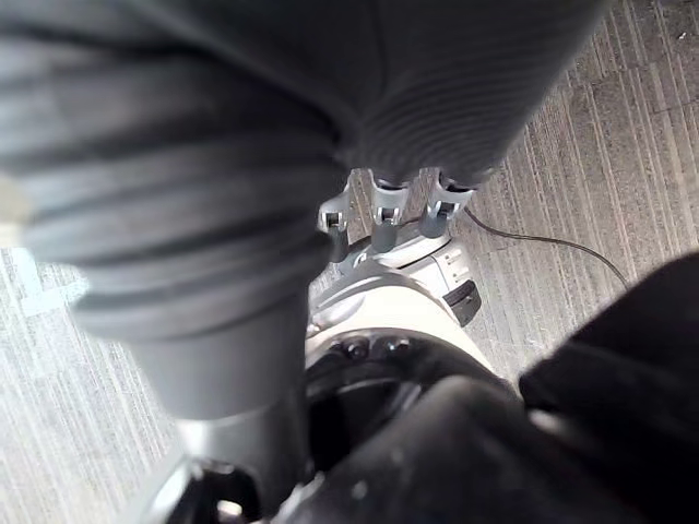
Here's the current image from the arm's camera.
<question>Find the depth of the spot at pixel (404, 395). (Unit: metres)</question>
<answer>0.110</answer>
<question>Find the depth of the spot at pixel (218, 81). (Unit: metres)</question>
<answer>0.044</answer>
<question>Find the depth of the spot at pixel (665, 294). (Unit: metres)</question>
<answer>0.077</answer>
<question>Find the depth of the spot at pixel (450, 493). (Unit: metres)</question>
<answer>0.084</answer>
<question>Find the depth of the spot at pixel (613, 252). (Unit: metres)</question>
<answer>0.566</answer>
